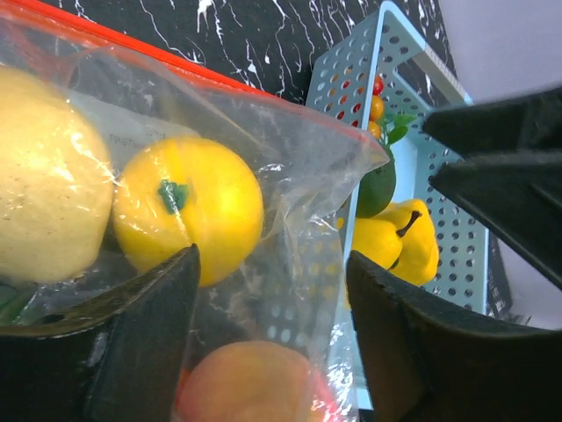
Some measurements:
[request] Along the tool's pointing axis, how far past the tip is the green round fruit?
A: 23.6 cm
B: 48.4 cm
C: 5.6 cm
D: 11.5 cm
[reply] D
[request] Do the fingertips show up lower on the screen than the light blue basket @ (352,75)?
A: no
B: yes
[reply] B
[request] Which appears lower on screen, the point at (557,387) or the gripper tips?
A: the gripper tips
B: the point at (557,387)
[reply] B
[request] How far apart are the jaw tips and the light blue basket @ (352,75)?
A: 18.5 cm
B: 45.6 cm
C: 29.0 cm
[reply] A
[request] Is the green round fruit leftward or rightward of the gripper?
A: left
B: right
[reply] B
